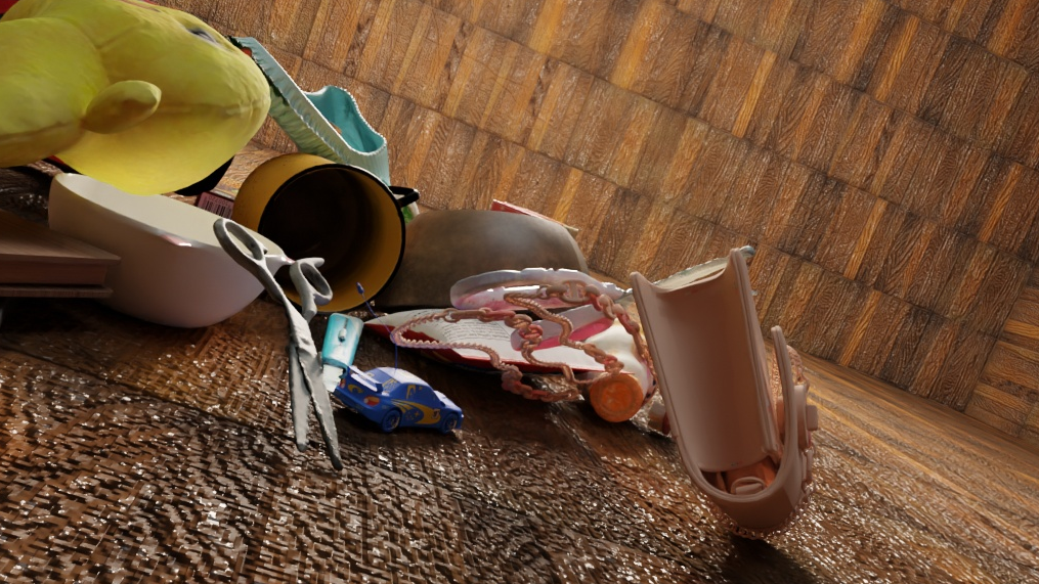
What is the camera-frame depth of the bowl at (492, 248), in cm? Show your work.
Opposite edges: (385, 287), (587, 272)
Real span parallel to the image plane ≈ 15.2 cm
Span in pixels = √((587 − 385)² + (287 − 272)²) = 203 px
Focal length ≈ 940 px
Distance from the camera = focal length × real span / span in pixels = 940 × 15.2 / 203 = 70.4 cm
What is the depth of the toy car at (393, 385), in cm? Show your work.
Opposite edges: (326, 321), (452, 432)
Real span parallel to the image plane ≈ 7.9 cm
Span in pixels = √((452 − 326)² + (432 − 321)²) = 168 px
Distance from the camera = focal length × real span / span in pixels = 940 × 7.9 / 168 = 44.2 cm
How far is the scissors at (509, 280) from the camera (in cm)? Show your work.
Opposite edges: (452, 288), (753, 257)
Real span parallel to the image plane ≈ 15.3 cm
Span in pixels = √((753 − 452)² + (288 − 257)²) = 303 px
Distance from the camera = focal length × real span / span in pixels = 940 × 15.3 / 303 = 47.5 cm
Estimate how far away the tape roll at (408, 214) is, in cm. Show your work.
Opposite edges: (394, 185), (382, 292)
Real span parallel to the image plane ≈ 8.7 cm
Span in pixels = √((394 − 382)² + (292 − 185)²) = 108 px
Distance from the camera = focal length × real span / span in pixels = 940 × 8.7 / 108 = 75.7 cm
